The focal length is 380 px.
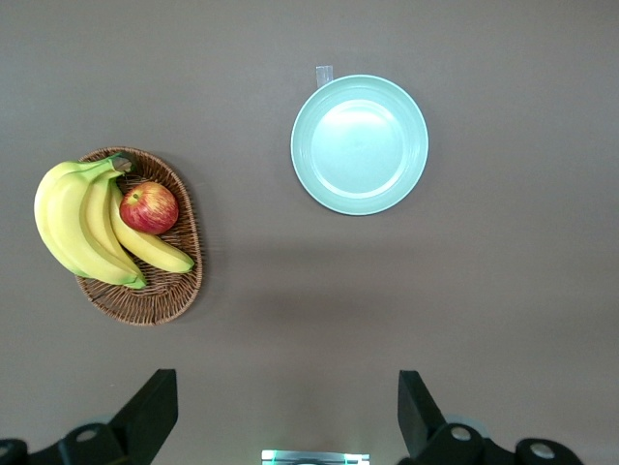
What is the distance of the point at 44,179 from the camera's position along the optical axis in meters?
0.473

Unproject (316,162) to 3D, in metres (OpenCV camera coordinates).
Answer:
(0.006, -0.111, 0.559)

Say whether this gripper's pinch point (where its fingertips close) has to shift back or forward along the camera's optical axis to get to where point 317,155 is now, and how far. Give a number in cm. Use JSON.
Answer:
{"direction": "forward", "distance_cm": 39.3}

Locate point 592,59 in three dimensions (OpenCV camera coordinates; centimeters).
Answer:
(39.9, -25.2, 53.0)

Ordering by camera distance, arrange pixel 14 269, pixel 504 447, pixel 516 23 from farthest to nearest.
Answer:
pixel 504 447 > pixel 14 269 > pixel 516 23

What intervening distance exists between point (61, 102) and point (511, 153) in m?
0.680

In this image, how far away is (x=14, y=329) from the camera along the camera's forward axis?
2.086ft

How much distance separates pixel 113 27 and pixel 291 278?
453 mm

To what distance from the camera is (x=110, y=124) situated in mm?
563

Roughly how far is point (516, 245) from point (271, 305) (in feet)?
1.323

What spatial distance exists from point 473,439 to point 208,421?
2.189 feet

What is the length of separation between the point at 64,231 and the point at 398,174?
0.461 m

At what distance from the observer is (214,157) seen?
0.570 meters

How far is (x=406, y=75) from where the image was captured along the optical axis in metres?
0.540

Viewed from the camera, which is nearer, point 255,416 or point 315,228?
point 315,228

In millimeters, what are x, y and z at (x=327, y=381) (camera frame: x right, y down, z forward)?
(25, 248, 642)

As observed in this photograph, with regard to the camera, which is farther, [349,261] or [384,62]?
[349,261]

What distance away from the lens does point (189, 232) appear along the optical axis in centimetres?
57.1

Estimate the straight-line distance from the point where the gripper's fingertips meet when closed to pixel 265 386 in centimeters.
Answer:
52.6

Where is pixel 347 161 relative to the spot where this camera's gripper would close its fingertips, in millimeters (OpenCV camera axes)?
(63, -174, 395)

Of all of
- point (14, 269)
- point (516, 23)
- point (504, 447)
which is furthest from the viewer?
point (504, 447)

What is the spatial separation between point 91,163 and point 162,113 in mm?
130

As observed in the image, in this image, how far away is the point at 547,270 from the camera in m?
0.594

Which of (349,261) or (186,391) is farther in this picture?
(186,391)

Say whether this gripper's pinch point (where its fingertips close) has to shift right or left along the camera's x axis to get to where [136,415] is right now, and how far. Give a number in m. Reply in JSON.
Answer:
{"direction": "left", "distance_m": 0.044}

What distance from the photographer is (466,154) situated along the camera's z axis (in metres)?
0.561

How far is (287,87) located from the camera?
21.55 inches
